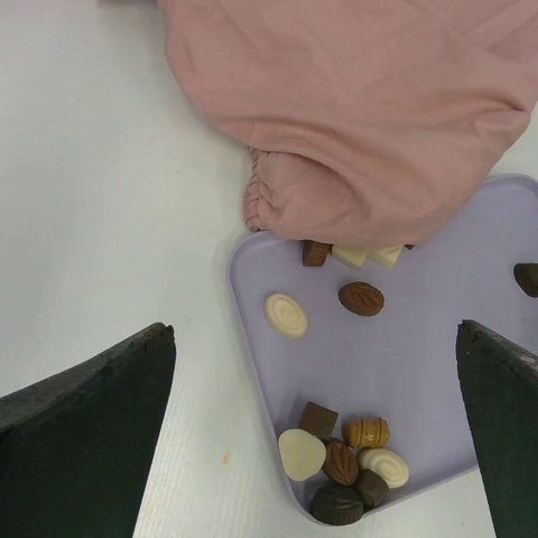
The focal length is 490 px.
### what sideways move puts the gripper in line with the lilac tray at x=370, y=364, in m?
Right by 0.04m

